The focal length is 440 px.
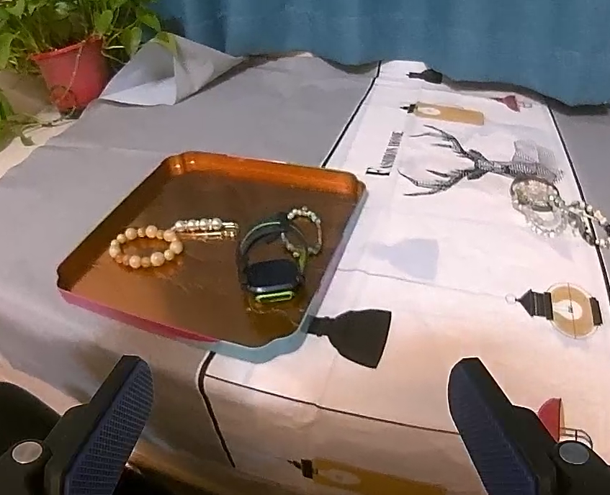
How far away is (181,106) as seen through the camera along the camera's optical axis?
71.9 centimetres

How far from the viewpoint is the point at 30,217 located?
48.7cm

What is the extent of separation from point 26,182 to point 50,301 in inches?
11.75

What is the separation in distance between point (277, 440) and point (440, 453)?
0.126 meters

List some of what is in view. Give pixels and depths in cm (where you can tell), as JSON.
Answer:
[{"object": "small beaded bracelet", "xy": [305, 223]}, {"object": "orange metal tray", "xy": [182, 173], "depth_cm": 53.7}, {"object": "cream bead bracelet", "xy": [146, 246]}, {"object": "pearl hair clip", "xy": [207, 228], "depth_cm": 43.7}, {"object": "red pot", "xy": [70, 75], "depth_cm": 67.8}]

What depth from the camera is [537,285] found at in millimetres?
353

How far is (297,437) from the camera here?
0.310 m

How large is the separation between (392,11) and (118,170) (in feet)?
1.788

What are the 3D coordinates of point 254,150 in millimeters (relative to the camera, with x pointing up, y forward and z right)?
(126, 568, -66)

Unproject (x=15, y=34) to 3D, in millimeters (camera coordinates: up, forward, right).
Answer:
(333, 531, -455)

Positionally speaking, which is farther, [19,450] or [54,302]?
[54,302]

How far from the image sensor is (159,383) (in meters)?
0.333

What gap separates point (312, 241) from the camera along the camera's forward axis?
42.0 centimetres

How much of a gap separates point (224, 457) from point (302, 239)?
0.226m

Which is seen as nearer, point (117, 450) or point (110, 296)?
point (117, 450)

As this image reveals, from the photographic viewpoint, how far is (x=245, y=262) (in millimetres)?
344

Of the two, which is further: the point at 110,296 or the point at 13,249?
the point at 13,249

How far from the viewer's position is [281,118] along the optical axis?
0.645m
